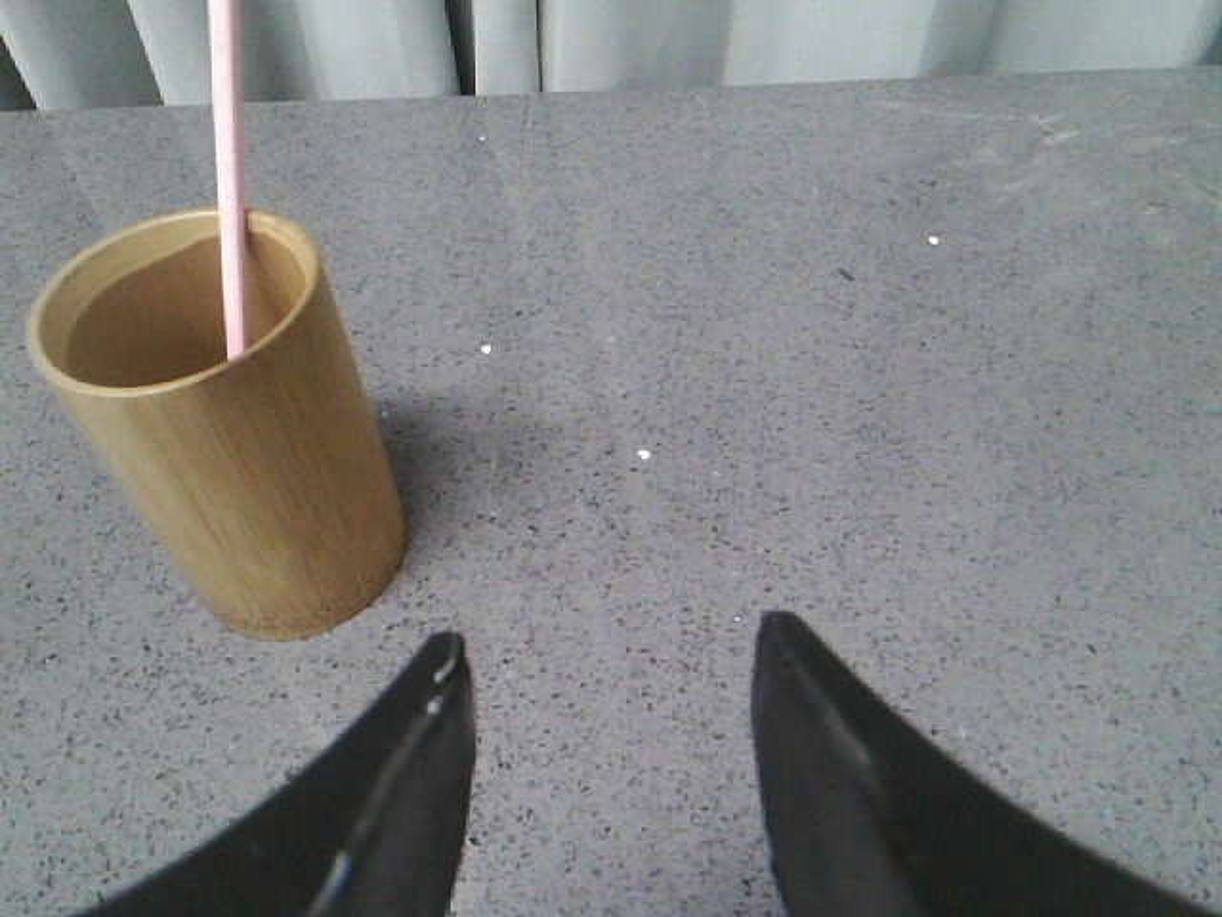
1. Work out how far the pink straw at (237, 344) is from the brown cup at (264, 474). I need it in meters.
0.051 metres.
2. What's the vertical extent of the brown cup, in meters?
0.128 metres.
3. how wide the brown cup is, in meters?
0.077 metres.
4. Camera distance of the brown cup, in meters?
0.271 metres.
